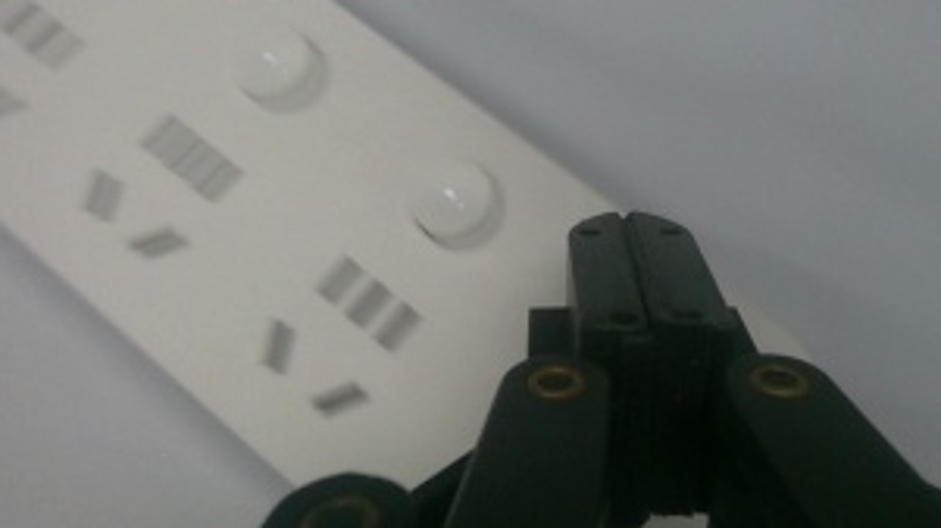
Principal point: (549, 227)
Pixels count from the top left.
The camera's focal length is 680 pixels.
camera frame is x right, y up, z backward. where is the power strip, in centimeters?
(-4.2, 0.1, -11.3)
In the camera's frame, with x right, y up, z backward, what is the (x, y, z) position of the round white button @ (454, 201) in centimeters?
(-1.6, 0.4, -11.4)
